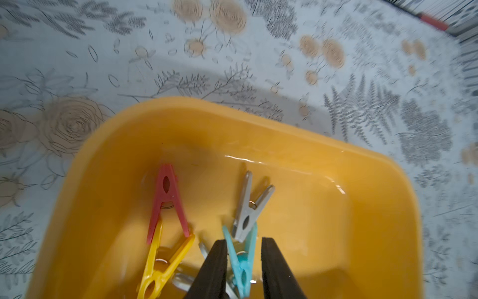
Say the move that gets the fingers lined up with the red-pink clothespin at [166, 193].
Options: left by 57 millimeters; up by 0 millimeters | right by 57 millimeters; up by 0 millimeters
left by 57 millimeters; up by 0 millimeters
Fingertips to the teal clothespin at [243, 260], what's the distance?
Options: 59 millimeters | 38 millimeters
59 millimeters
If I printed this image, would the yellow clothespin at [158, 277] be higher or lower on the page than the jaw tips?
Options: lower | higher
lower
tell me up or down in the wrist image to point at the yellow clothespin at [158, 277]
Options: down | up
down
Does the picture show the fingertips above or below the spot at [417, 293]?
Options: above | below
above
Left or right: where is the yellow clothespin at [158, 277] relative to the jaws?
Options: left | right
left
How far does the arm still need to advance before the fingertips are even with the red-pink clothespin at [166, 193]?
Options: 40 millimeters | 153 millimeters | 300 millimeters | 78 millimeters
40 millimeters
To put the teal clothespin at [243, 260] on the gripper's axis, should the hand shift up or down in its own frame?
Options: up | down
down
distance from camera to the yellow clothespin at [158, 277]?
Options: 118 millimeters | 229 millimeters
118 millimeters
